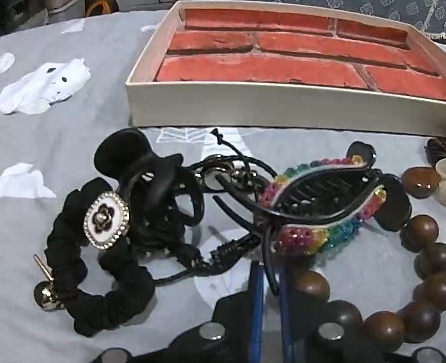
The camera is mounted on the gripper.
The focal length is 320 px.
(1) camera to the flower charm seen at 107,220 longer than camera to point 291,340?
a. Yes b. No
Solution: a. Yes
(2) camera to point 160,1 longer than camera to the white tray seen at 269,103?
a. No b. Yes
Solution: b. Yes
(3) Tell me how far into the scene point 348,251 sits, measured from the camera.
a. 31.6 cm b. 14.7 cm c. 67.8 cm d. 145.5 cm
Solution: b. 14.7 cm
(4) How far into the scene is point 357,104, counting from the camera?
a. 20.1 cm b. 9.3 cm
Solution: a. 20.1 cm
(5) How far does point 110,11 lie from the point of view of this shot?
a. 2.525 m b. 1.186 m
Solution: a. 2.525 m
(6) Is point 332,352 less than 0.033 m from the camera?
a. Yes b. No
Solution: b. No
